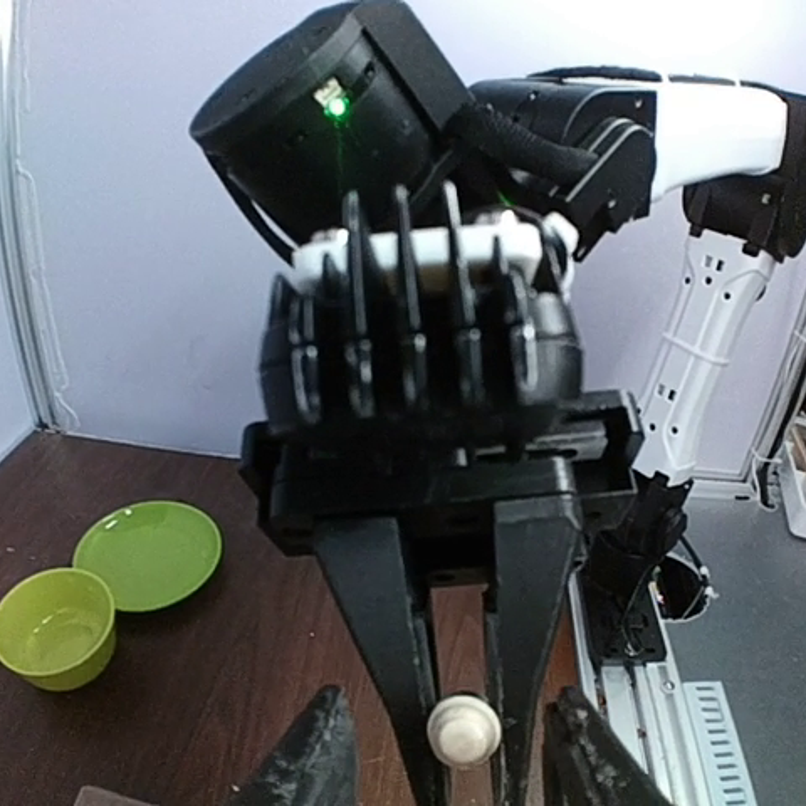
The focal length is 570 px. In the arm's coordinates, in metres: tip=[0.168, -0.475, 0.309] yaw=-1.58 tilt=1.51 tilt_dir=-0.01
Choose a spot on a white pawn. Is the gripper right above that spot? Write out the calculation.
White pawn: at (465, 726)
Spot straight below the gripper: (451, 713)
Gap right in the image ≈ 0.003 m
Gap up in the image ≈ 0.001 m
Image right, in the arm's axes = (cos(yaw), sin(yaw)) = (cos(-1.58), sin(-1.58)) = (-0.009, -1.000)
Image up, in the arm's axes = (-sin(yaw), cos(yaw)) = (1.000, -0.009)
Move = gap right × image right + gap up × image up = 0.003 × (-0.009, -1.000) + 0.001 × (1.000, -0.009) = (0.001, -0.003) m
Target = tip + move = (0.168, -0.475) + (0.001, -0.003) = (0.169, -0.478) m
Distance to move = √(0.001² + (-0.003)²) = 0.003 m
Lined up (within 0.02 m)? 0.003 < 0.02, so yes
